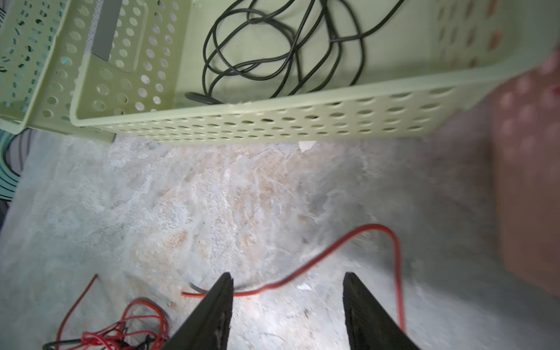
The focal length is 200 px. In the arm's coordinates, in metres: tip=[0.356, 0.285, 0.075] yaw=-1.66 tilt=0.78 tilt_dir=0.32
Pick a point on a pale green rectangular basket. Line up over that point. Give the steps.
Pale green rectangular basket: pixel (150, 68)
Where the gripper would land: (316, 261)
Error right in the image ≈ -0.176 m
Error up in the image ≈ 0.185 m
Image right, in the arm's axes = (cos(yaw), sin(yaw)) = (cos(-1.66), sin(-1.66)) = (-0.089, -0.996)
Image up, in the arm's axes = (-sin(yaw), cos(yaw)) = (0.996, -0.089)
Move = error right × image right + error up × image up = -0.176 × (-0.089, -0.996) + 0.185 × (0.996, -0.089) = (0.200, 0.159) m
Goal = tip + move = (0.356, 0.285) + (0.200, 0.159) = (0.556, 0.444) m
Length of the move = √(0.200² + 0.159²) = 0.256 m
Already lined up (within 0.02 m)? 0.256 ≥ 0.02, so no
